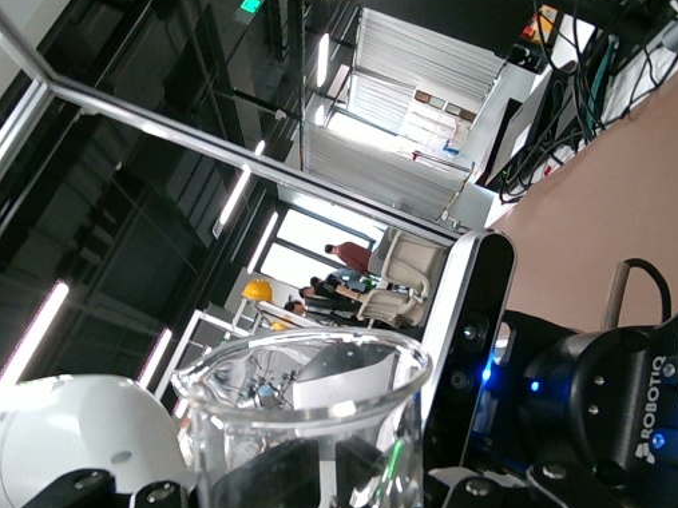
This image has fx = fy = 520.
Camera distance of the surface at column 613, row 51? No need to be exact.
77 cm

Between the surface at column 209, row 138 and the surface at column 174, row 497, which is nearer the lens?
the surface at column 174, row 497

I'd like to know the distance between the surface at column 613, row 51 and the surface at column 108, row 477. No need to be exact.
89 cm

